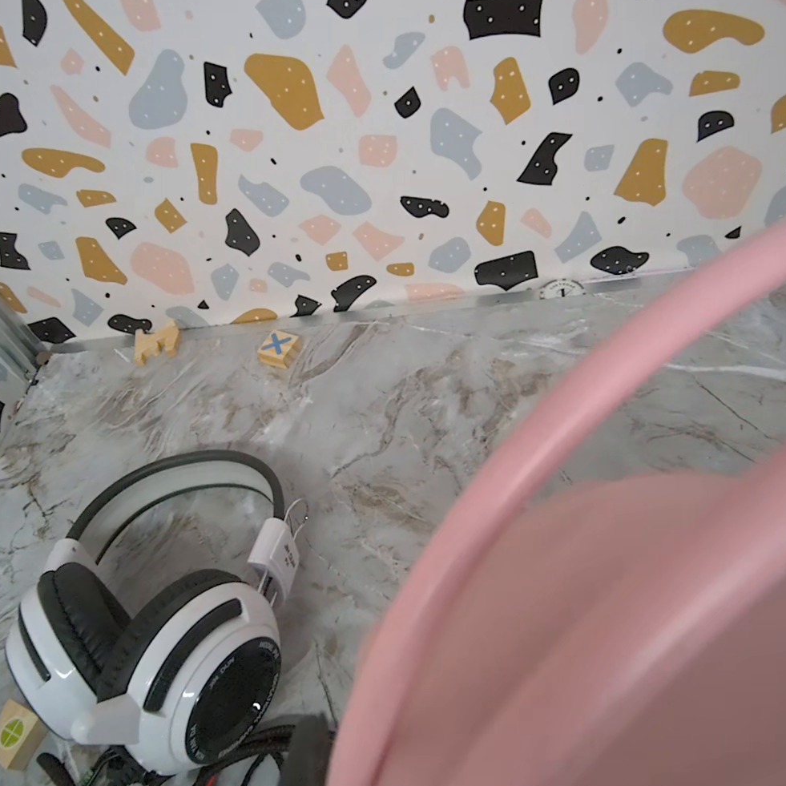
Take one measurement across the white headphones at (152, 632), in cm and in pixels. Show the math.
Actual size ≈ 20.5 cm
Endpoints: (109, 744), (224, 450)
Size in pixels = √((224 − 109)² + (744 − 450)²) = 316 px
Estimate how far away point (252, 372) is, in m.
0.51
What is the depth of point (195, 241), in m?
0.51
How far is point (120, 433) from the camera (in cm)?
49.6
